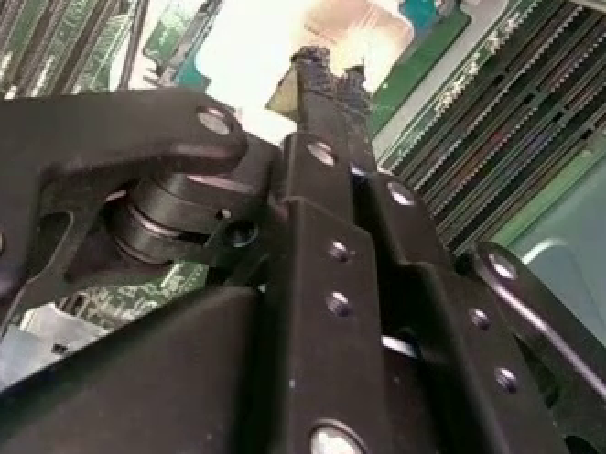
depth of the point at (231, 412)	7.2 centimetres
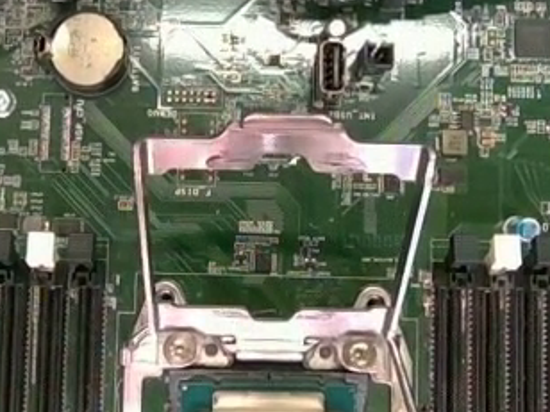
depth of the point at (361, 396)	18.5 centimetres
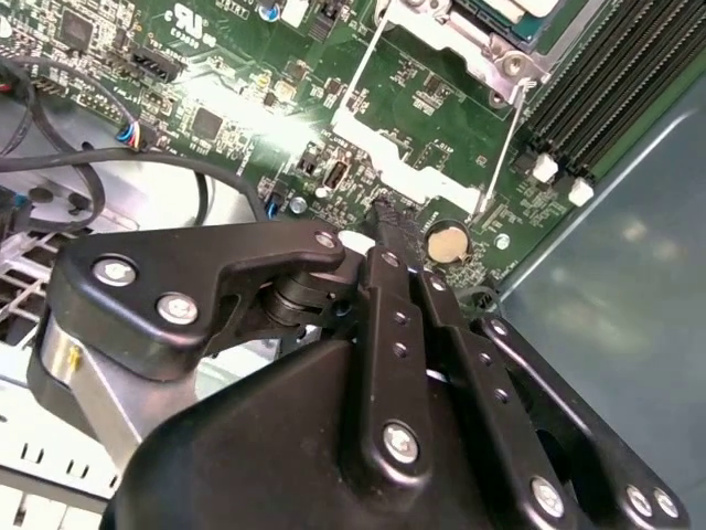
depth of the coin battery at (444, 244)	21.1 centimetres
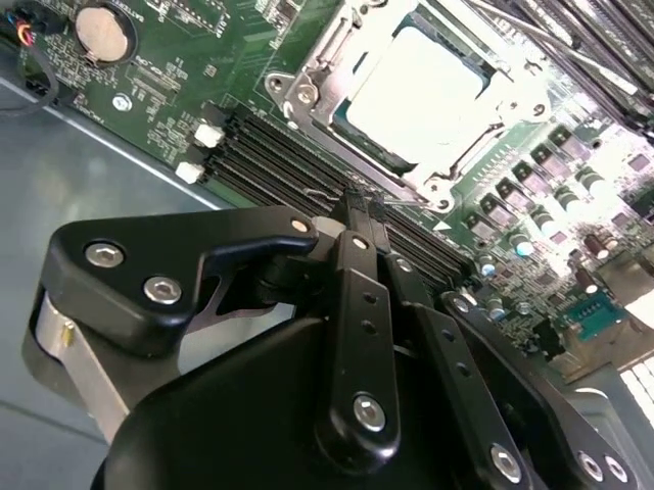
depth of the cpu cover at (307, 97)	16.6 centimetres
